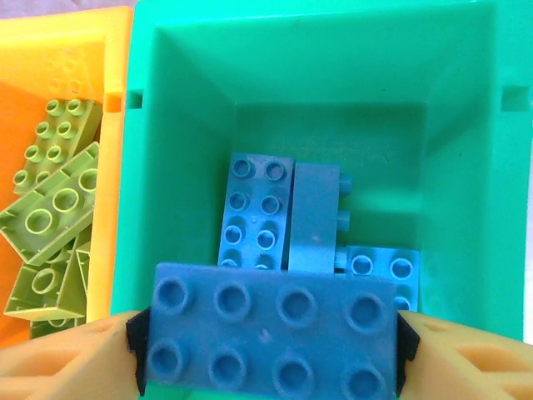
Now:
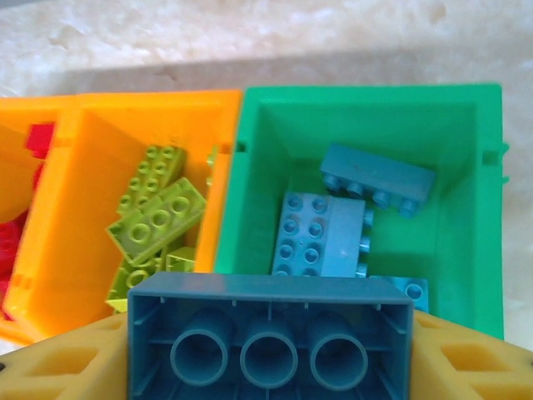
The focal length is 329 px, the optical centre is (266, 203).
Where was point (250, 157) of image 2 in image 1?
[148, 114]
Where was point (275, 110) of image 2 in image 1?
[184, 36]
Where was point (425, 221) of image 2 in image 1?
[408, 180]
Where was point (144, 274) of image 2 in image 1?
[53, 273]
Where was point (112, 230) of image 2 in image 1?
[2, 220]
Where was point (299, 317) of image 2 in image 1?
moved
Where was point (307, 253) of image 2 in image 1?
[261, 236]
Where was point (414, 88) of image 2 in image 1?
out of view
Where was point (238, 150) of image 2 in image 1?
[131, 105]
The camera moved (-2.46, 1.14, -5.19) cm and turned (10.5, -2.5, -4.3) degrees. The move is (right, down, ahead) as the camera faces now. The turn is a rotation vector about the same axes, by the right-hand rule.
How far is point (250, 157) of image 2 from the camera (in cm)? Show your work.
Same point in image 1: (148, 114)
Lens distortion: small
With the camera's turn undone = (148, 114) rotated by (-10.5, 2.5, 4.3) degrees = (172, 169)
Disparity in x = 172 - 250 = -78 px
Pixels from centre = 172 - 266 = -94 px
Depth = (focal length · move right - pixels from centre · move ahead) / disparity = (329 · (-2.46) - (-94) · (-5.19)) / (-78) = (-809.34 - 487.86) / (-78) = -1297.2 / (-78) = 16.6 cm
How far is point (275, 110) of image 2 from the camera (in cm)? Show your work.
Same point in image 1: (184, 36)
Lens distortion: small
With the camera's turn undone = (184, 36) rotated by (-10.5, 2.5, 4.3) degrees = (214, 103)
Disparity in x = 214 - 275 = -61 px
Pixels from centre = 214 - 266 = -52 px
Depth = (focal length · move right - pixels from centre · move ahead) / disparity = (329 · (-2.46) - (-52) · (-5.19)) / (-61) = (-809.34 - 269.88) / (-61) = -1079.22 / (-61) = 17.7 cm
